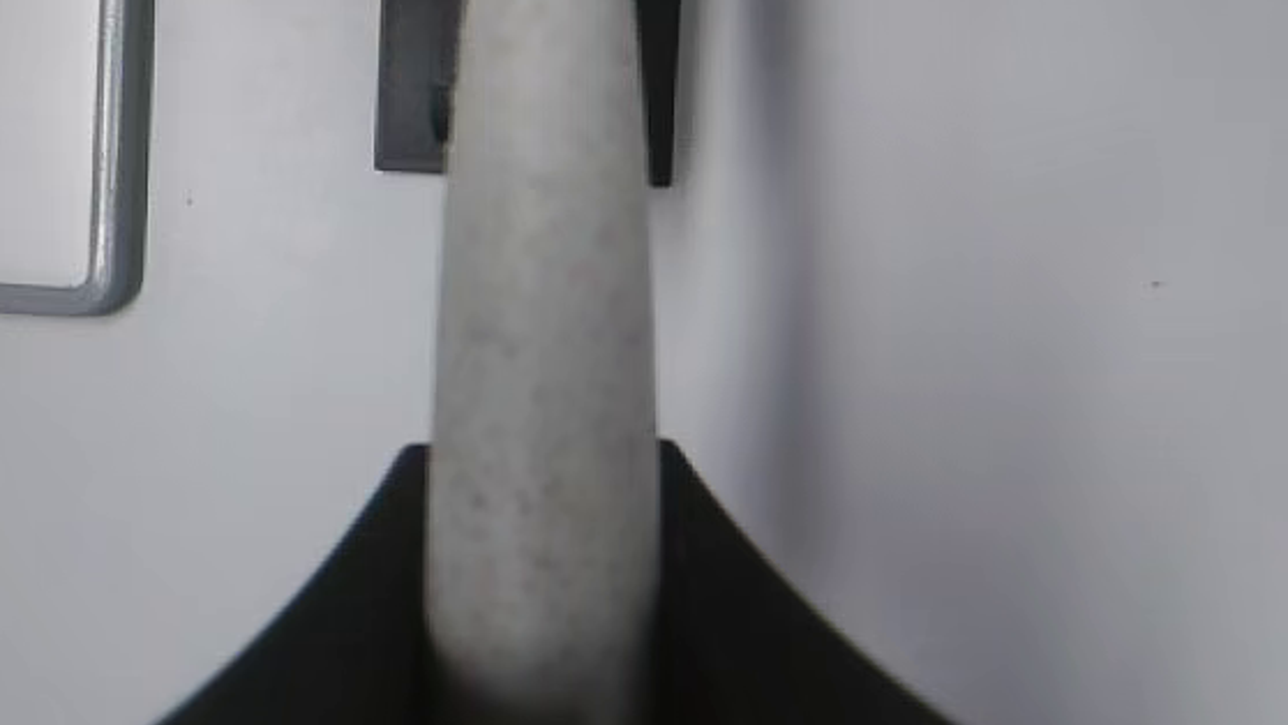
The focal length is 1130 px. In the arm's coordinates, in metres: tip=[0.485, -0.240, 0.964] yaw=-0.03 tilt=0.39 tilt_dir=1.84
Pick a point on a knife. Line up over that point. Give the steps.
Knife: at (536, 197)
Where the gripper would land: (543, 532)
Gap right in the picture: about 0.003 m
Gap up in the picture: about 0.035 m
Picture right, in the arm's axes = (cos(yaw), sin(yaw)) = (cos(-0.03), sin(-0.03)) = (1.000, -0.030)
Picture up, in the arm's axes = (-sin(yaw), cos(yaw)) = (0.030, 1.000)
Move = gap right * picture right + gap up * picture up = 0.003 * (1.000, -0.030) + 0.035 * (0.030, 1.000) = (0.004, 0.035) m
Goal = tip + move = (0.485, -0.240) + (0.004, 0.035) = (0.489, -0.205) m
Distance to move = sqrt(0.004^2 + 0.035^2) = 0.035 m
Lined up to begin with (within 0.02 m)? 0.035 >= 0.02, so no
